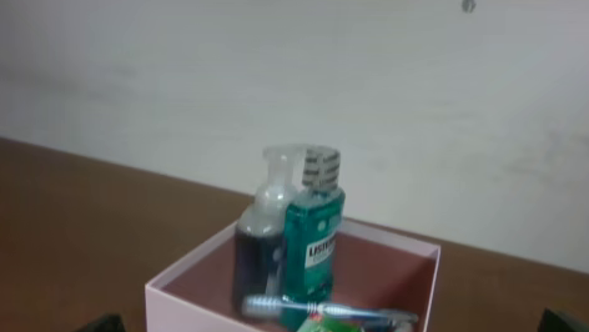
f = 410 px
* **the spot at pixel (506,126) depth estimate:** 54.3 centimetres
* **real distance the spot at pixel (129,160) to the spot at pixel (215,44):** 28.2 centimetres
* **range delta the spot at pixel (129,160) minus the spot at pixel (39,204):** 17.6 centimetres
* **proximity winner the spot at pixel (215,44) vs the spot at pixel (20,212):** The spot at pixel (20,212)
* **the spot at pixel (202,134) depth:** 70.6 centimetres
